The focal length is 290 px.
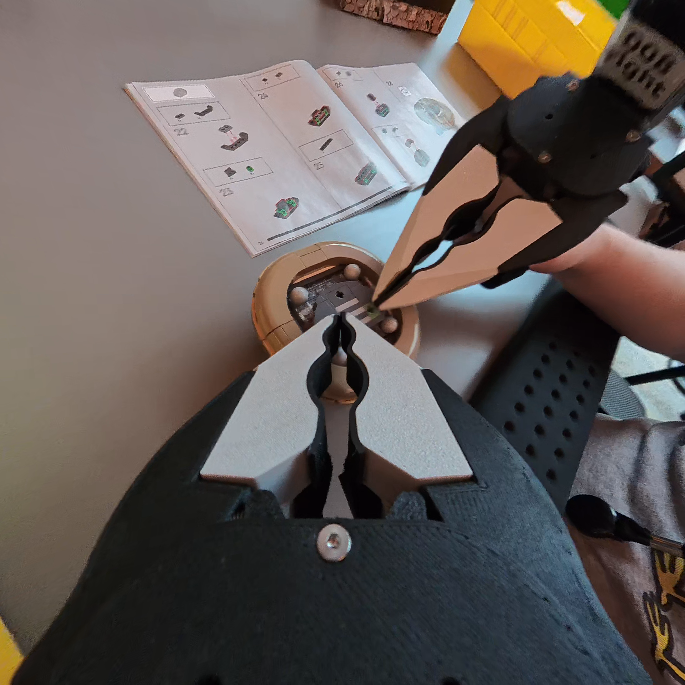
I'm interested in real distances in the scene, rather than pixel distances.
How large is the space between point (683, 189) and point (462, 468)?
2.624 ft

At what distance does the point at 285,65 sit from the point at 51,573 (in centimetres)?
42.5

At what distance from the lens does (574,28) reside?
389 millimetres

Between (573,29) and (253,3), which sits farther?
(573,29)

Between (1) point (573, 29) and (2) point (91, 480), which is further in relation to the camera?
(1) point (573, 29)

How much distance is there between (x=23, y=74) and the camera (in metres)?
0.203

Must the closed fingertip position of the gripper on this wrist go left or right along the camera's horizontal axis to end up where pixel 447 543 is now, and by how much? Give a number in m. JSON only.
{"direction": "right", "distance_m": 0.019}

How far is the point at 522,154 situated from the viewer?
154 mm

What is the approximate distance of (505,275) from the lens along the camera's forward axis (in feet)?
0.531

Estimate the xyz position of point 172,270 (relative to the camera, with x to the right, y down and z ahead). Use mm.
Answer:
(-113, -48, 191)

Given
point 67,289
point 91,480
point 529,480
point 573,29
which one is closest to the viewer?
point 529,480

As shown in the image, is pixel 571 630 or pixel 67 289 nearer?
pixel 571 630

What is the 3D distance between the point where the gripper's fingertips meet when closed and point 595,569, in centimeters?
26.8

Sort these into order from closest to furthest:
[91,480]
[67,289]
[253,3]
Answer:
1. [91,480]
2. [67,289]
3. [253,3]

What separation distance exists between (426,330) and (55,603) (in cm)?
26.3

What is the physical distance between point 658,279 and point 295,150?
1.154 feet

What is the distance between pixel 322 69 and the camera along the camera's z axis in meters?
0.324

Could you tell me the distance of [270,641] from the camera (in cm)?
4.0

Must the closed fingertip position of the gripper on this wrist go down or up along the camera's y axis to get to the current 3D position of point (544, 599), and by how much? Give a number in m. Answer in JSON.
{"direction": "down", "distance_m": 0.053}

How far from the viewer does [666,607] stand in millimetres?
186

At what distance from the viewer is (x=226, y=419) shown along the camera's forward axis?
78 mm

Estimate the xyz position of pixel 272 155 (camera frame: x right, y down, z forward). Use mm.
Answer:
(-62, -167, 257)

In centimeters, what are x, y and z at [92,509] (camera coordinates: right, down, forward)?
(-12.0, 8.0, 13.8)

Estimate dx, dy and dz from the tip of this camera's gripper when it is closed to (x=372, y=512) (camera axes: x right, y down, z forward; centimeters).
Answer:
(1.9, 11.8, 2.3)

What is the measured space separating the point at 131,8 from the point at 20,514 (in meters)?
0.406

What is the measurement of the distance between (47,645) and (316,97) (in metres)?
0.388

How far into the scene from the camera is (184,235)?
0.203 metres
